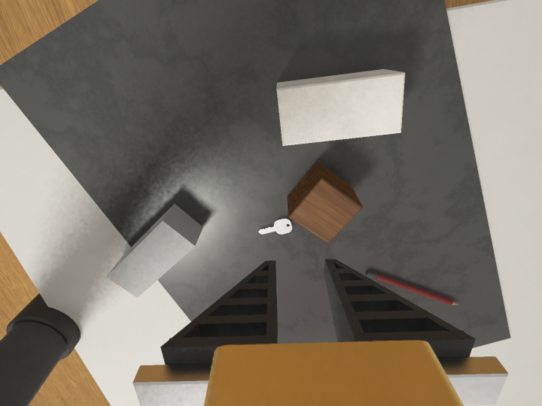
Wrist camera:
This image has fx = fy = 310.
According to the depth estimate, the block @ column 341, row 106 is 24 cm from the camera.
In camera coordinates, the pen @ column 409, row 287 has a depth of 38 cm.
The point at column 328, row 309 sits 41 cm from the camera.
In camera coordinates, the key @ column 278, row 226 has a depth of 35 cm.
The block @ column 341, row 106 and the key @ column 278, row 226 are 16 cm apart.
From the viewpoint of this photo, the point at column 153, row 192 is 34 cm away.
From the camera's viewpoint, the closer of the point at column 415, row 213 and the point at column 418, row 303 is the point at column 415, row 213.
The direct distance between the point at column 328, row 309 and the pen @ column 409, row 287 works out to 11 cm.
